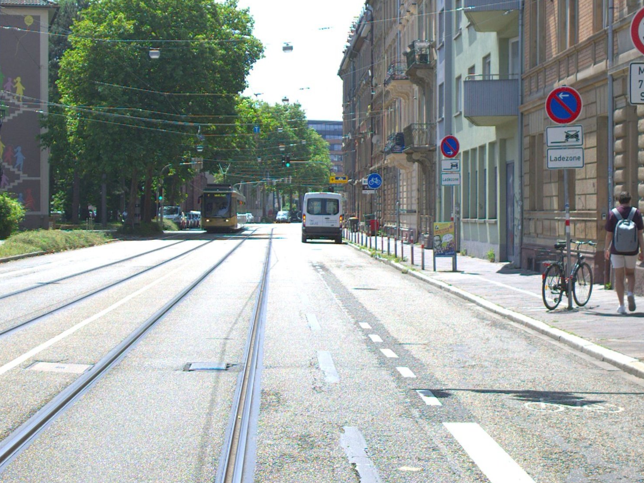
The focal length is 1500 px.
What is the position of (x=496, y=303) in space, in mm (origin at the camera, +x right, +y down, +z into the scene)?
(2968, 1047, 25653)

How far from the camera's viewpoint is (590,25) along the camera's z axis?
3226 centimetres

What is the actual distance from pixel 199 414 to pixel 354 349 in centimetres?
573

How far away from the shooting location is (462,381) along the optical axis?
1409cm

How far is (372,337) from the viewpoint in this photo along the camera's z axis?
743 inches

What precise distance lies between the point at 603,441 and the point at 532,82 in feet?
96.0

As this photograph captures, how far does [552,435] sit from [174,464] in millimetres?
2978

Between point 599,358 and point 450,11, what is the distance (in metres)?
45.0

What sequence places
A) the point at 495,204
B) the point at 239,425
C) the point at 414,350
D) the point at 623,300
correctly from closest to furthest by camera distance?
the point at 239,425
the point at 414,350
the point at 623,300
the point at 495,204

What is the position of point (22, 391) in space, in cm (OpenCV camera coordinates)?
(-254, 126, 1269)

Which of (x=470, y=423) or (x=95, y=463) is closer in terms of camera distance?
(x=95, y=463)

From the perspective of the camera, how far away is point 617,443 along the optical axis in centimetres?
1047

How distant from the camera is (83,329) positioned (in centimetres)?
1913

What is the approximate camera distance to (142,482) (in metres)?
8.63

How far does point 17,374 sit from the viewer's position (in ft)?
45.7

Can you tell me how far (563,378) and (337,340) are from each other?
434 centimetres

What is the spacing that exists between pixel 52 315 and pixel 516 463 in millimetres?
13256

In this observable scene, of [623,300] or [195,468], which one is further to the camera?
[623,300]

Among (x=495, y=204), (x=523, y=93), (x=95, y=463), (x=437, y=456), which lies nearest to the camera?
(x=95, y=463)

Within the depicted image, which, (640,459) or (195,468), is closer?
(195,468)

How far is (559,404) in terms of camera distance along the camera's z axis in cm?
1269

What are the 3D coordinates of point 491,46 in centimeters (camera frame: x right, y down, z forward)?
(540, -616, 4802)

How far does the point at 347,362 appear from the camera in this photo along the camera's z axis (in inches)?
618
